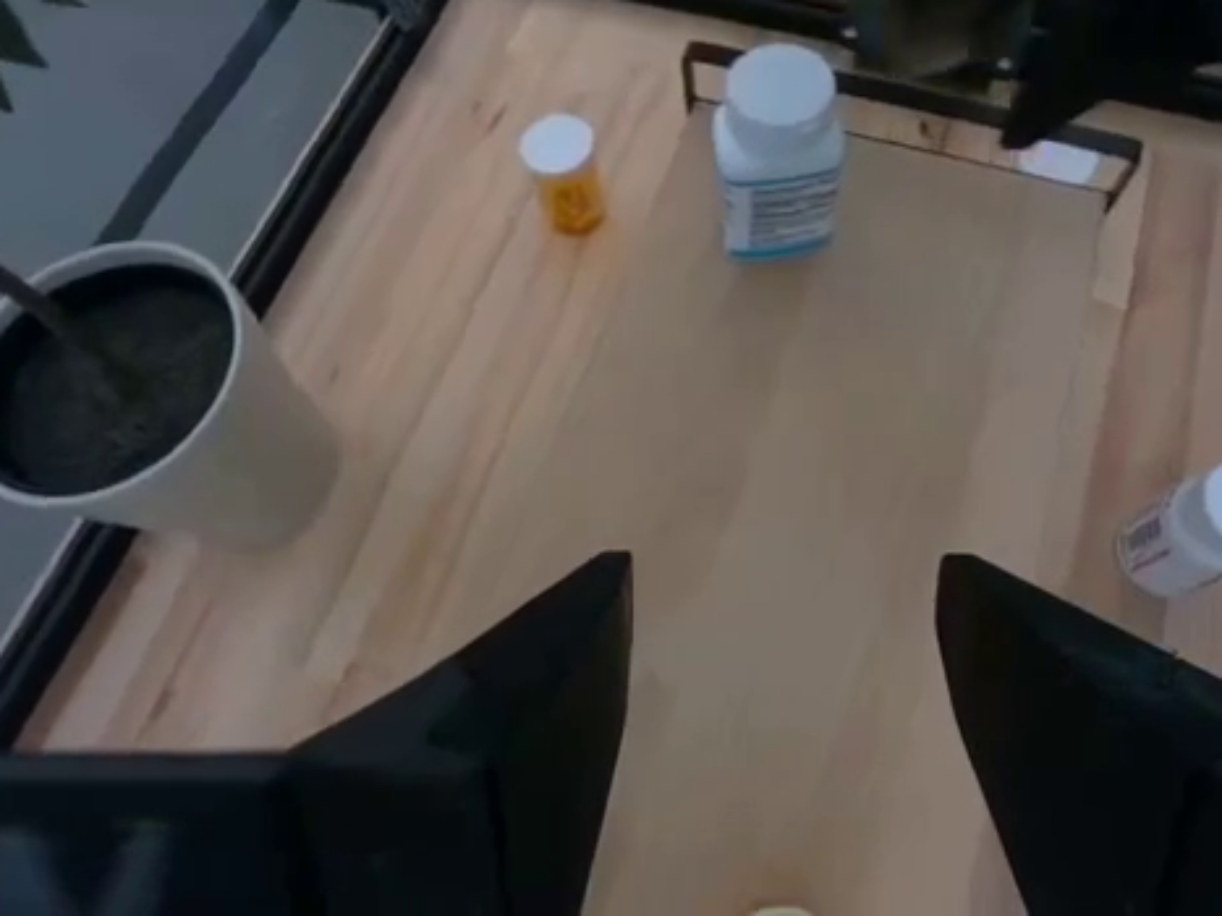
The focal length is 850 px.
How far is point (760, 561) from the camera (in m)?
0.32
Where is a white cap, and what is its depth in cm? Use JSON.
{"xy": [778, 100], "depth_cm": 30.4}
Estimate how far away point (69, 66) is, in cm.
178.5
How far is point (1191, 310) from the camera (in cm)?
52.5
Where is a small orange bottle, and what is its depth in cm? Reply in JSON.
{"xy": [556, 142], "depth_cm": 50.8}
